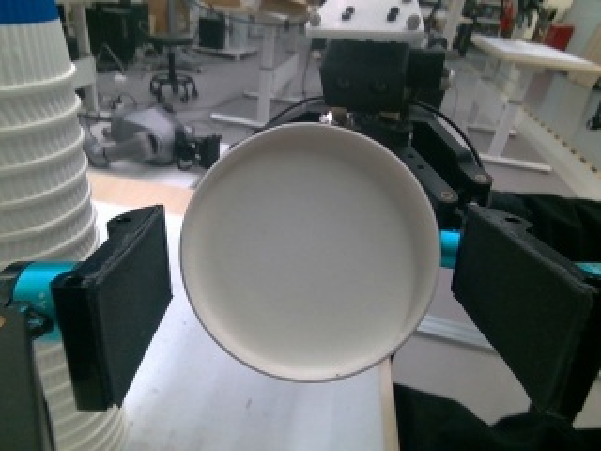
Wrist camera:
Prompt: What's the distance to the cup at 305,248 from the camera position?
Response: I'd say 3.6 inches.

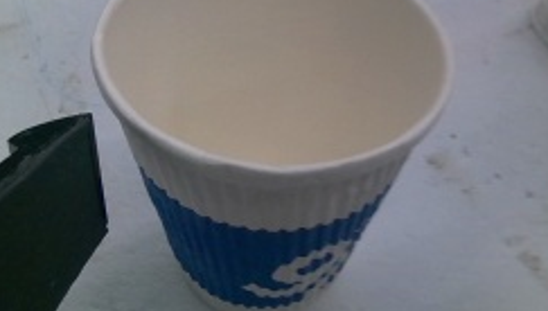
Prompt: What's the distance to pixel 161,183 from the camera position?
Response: I'd say 4.2 inches.

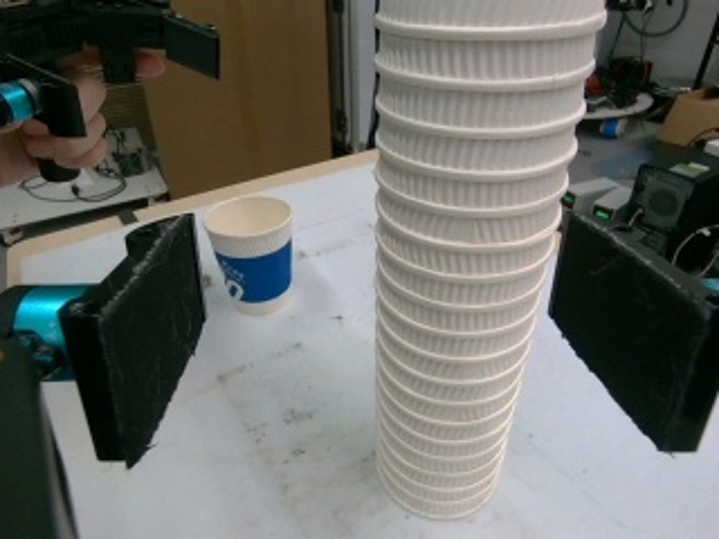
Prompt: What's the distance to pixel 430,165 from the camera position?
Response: I'd say 6.8 inches.

